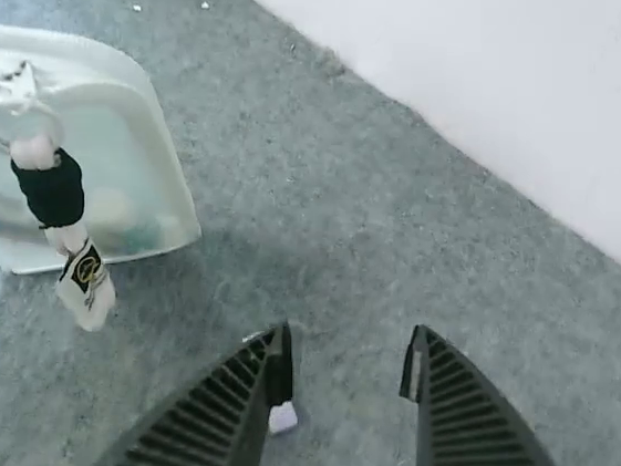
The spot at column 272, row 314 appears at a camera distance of three hundred forty millimetres.
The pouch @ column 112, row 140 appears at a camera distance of two hundred twenty-six millimetres.
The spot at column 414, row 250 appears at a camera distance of three hundred eighty-three millimetres.
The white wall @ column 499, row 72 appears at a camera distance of three hundred eighty-seven millimetres.
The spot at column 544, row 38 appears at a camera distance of three hundred forty-nine millimetres.
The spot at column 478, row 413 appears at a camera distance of ninety-three millimetres.
